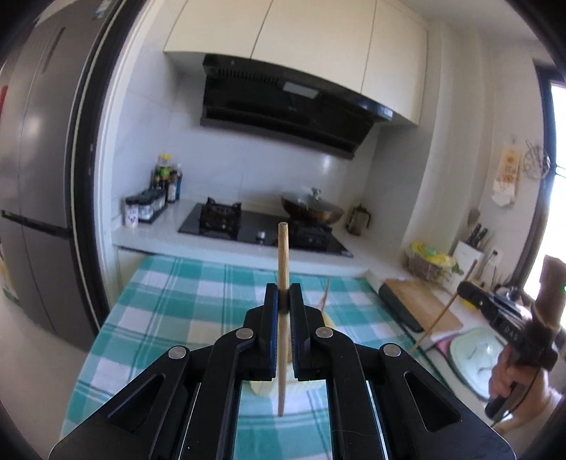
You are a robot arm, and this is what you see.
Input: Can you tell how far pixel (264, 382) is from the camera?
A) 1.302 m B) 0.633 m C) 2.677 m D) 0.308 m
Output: D
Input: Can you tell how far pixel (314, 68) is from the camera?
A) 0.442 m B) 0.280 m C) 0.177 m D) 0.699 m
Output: D
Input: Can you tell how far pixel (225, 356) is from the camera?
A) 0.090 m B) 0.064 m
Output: B
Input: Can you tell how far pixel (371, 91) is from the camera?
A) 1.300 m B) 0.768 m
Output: B
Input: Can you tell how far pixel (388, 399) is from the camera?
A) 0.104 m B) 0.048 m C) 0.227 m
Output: B
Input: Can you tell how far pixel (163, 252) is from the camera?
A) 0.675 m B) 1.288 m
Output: A
